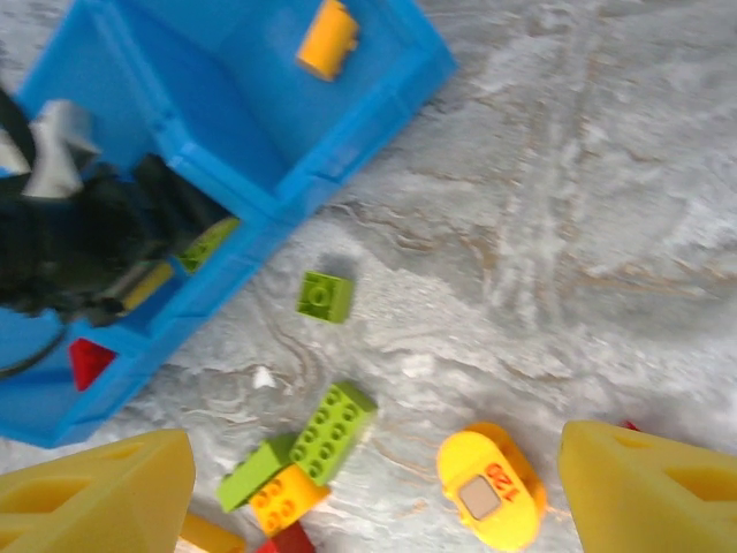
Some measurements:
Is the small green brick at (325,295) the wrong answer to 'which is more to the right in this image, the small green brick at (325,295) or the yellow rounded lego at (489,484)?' yes
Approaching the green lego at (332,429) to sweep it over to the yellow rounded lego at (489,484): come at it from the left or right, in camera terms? left
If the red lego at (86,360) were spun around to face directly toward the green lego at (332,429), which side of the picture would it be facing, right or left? right
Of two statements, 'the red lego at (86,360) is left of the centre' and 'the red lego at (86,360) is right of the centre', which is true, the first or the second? the first
